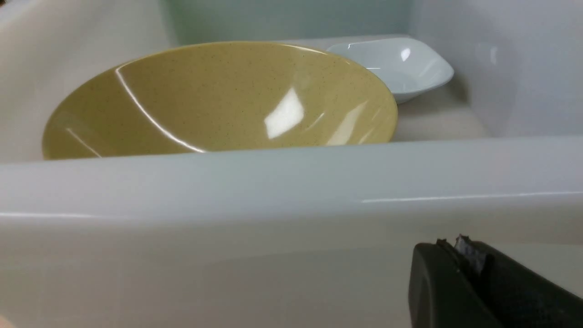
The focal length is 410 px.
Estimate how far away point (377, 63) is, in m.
0.49
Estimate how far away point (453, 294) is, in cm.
8.9
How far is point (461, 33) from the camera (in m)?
0.46
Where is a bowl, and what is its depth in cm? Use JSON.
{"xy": [219, 100], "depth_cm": 35.5}
